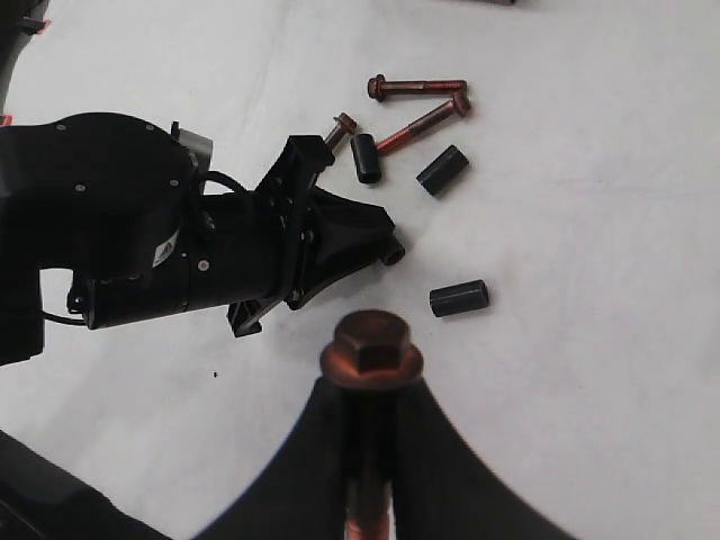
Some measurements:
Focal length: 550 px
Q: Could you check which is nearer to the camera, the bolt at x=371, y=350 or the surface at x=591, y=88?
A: the bolt at x=371, y=350
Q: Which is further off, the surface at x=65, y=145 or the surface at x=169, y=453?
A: the surface at x=169, y=453
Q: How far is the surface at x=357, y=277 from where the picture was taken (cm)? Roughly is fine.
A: 39 centimetres
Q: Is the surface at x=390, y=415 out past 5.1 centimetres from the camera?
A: yep
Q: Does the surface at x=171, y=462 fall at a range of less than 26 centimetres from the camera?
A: nope
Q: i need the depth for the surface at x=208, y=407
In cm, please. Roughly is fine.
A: 42 centimetres
